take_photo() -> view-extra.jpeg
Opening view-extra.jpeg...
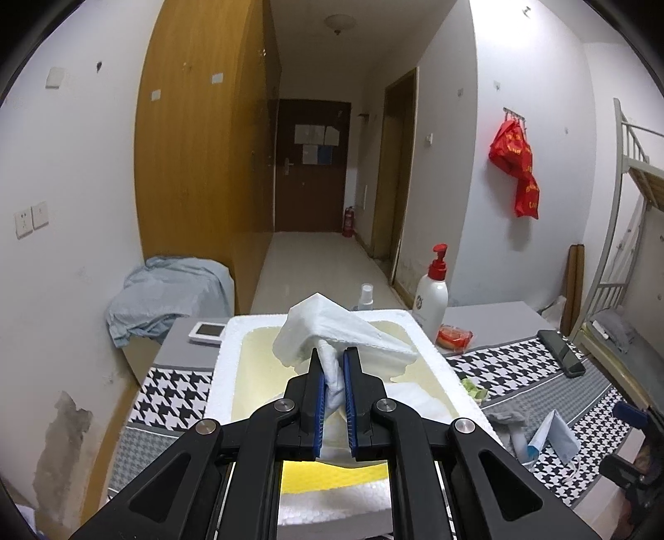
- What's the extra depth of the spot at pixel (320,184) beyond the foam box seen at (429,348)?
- Around 11.1 ft deeper.
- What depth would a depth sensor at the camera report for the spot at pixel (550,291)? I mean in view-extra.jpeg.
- Roughly 5.4 ft.
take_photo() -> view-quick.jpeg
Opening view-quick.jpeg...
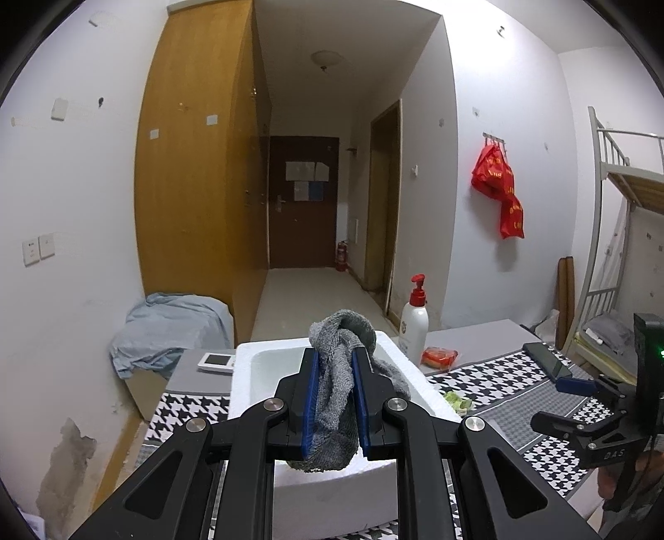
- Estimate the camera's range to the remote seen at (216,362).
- That's 1.5 ft.
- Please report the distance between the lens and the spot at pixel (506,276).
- Depth: 5.0 ft.
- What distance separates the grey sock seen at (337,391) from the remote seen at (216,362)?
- About 1.5 ft, straight-line.
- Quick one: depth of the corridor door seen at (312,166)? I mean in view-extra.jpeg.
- It's about 11.3 ft away.
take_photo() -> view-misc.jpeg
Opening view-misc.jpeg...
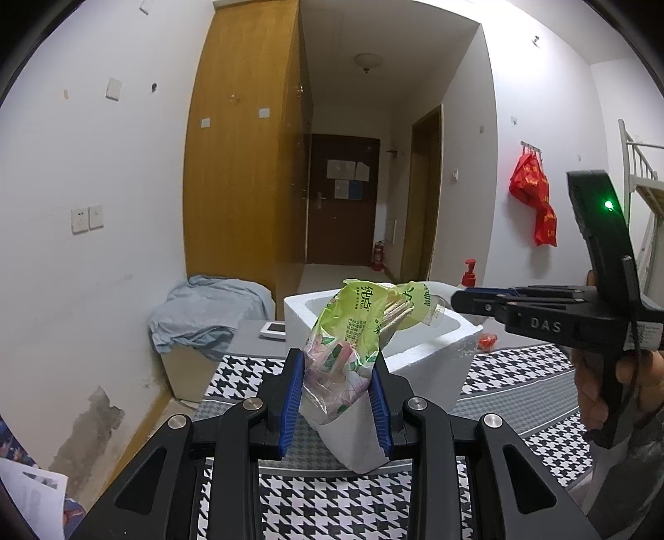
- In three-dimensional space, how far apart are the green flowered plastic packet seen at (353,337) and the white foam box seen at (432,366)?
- That's roughly 0.4 ft.
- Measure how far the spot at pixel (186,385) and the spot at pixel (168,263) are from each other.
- It comes to 2.2 ft.
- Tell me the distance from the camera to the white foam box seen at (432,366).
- 0.7 ft.
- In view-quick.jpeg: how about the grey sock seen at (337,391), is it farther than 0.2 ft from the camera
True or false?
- True
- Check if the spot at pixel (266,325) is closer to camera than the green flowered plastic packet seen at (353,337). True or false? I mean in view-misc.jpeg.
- False
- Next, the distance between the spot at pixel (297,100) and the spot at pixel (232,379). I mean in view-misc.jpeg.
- That's roughly 6.8 ft.
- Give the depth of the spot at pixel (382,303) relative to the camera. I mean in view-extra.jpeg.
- I'd say 6.9 ft.
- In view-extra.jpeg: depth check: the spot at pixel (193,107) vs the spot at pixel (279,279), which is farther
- The spot at pixel (279,279) lies farther out.
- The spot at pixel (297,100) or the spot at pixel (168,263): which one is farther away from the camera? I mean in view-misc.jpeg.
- My answer is the spot at pixel (297,100).
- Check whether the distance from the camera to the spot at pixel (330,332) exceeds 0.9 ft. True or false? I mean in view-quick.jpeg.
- False
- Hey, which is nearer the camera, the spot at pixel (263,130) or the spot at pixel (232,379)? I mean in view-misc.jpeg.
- The spot at pixel (232,379) is closest.
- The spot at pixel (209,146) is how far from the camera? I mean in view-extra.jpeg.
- Maybe 3.3 ft.
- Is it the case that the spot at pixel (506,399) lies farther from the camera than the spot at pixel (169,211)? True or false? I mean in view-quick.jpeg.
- False
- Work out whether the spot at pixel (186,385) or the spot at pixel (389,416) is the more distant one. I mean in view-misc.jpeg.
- It's the spot at pixel (186,385).
